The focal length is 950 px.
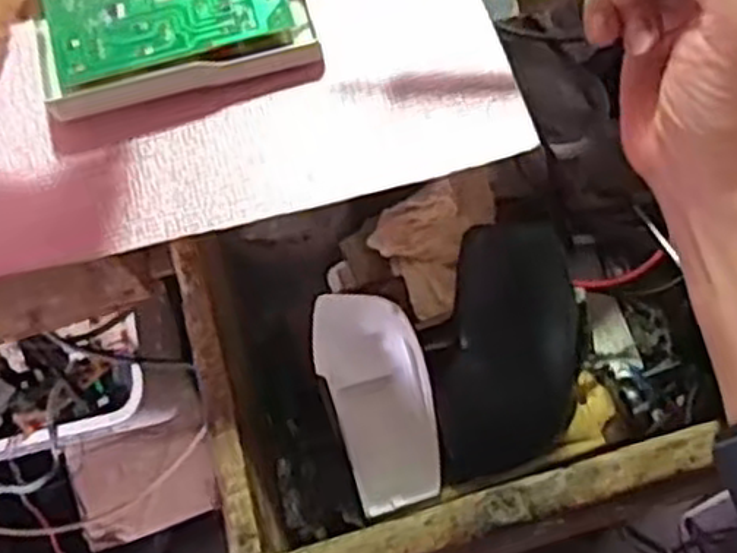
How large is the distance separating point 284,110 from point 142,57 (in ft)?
0.196

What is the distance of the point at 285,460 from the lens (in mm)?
524

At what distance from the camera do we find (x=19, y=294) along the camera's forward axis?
0.576m

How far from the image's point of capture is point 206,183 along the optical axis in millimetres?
404

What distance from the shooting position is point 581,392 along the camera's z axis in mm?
530

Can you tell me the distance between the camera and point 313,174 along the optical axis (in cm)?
40.0

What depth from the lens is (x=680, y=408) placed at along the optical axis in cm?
51.4

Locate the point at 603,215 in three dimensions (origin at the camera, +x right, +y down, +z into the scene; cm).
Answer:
(14.3, -3.6, 56.6)

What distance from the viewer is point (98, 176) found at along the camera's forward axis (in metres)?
0.415

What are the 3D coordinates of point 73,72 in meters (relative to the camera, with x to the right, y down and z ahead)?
(-0.117, -0.082, 0.402)

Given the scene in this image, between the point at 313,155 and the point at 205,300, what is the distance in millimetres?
115

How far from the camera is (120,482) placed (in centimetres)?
97.0

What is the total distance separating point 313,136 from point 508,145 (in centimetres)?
8.2

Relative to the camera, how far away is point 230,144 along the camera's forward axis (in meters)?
0.410

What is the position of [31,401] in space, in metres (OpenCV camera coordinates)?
(-0.318, 0.121, 0.944)

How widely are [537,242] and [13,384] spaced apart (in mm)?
623

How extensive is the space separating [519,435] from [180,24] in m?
0.260

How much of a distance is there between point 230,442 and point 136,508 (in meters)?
0.571
